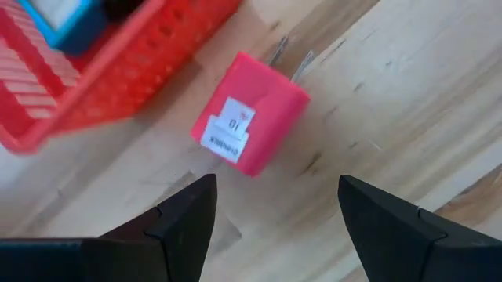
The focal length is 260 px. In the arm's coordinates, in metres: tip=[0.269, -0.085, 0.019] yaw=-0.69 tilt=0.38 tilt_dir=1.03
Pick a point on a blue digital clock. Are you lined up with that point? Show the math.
Blue digital clock: at (70, 20)
Spot straight below the gripper: (275, 183)
Offset right in the picture ≈ -0.098 m
Offset up in the picture ≈ 0.078 m
Picture right, in the arm's axes = (cos(yaw), sin(yaw)) = (cos(-0.69), sin(-0.69)) = (0.771, -0.637)
Picture up, in the arm's axes = (-sin(yaw), cos(yaw)) = (0.637, 0.771)
Move = offset right × picture right + offset up × picture up = -0.098 × (0.771, -0.637) + 0.078 × (0.637, 0.771) = (-0.026, 0.123) m
Goal = tip + move = (0.269, -0.085) + (-0.026, 0.123) = (0.243, 0.038) m
Distance to move = √((-0.026)² + 0.123²) = 0.126 m
Lined up (within 0.02 m)? 0.126 ≥ 0.02, so no
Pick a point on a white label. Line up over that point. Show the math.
White label: at (227, 146)
Spot straight below the gripper: (275, 183)
Offset right in the picture ≈ -0.017 m
Offset up in the picture ≈ 0.018 m
Picture right, in the arm's axes = (cos(yaw), sin(yaw)) = (cos(-0.69), sin(-0.69)) = (0.771, -0.637)
Picture up, in the arm's axes = (-sin(yaw), cos(yaw)) = (0.637, 0.771)
Move = offset right × picture right + offset up × picture up = -0.017 × (0.771, -0.637) + 0.018 × (0.637, 0.771) = (-0.002, 0.025) m
Goal = tip + move = (0.269, -0.085) + (-0.002, 0.025) = (0.267, -0.060) m
Distance to move = √((-0.002)² + 0.025²) = 0.025 m
Lined up before moving (within 0.02 m)? 0.025 ≥ 0.02, so no
